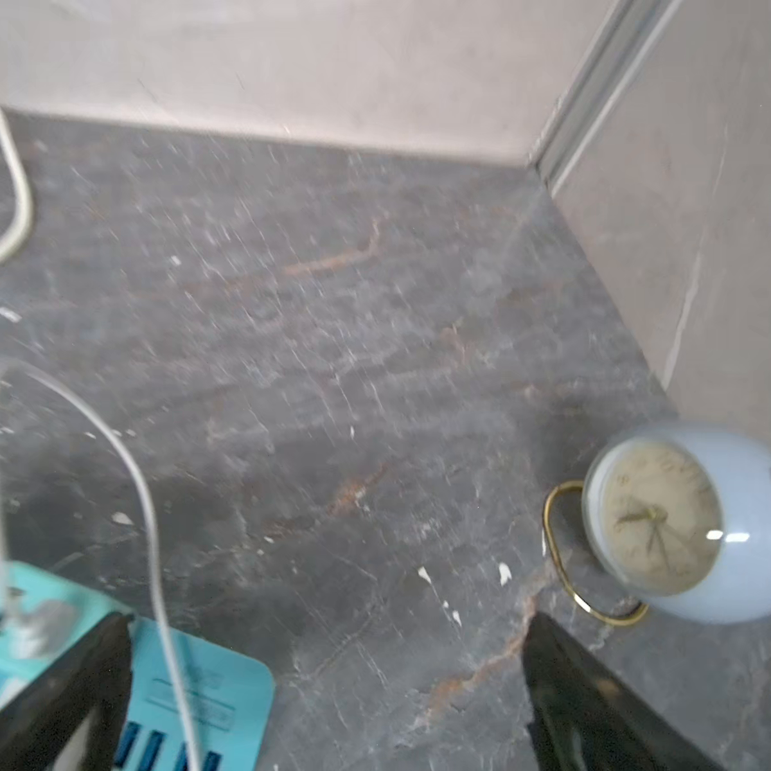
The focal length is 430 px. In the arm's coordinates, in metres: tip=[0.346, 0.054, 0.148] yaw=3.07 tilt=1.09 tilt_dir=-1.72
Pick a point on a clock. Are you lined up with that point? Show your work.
Clock: at (702, 522)
Where the gripper would land if lowered straight down: (290, 677)
Error right in the picture ≈ 0.180 m
Error up in the picture ≈ 0.056 m
Picture right, in the arm's axes = (cos(yaw), sin(yaw)) = (cos(3.07), sin(3.07)) = (-0.997, 0.072)
Picture up, in the arm's axes = (-sin(yaw), cos(yaw)) = (-0.072, -0.997)
Move = error right * picture right + error up * picture up = 0.180 * (-0.997, 0.072) + 0.056 * (-0.072, -0.997) = (-0.183, -0.043) m
Goal = tip + move = (0.346, 0.054) + (-0.183, -0.043) = (0.163, 0.011) m
Length of the move = sqrt((-0.183)^2 + (-0.043)^2) = 0.188 m
Lined up (within 0.02 m)? 0.188 >= 0.02, so no
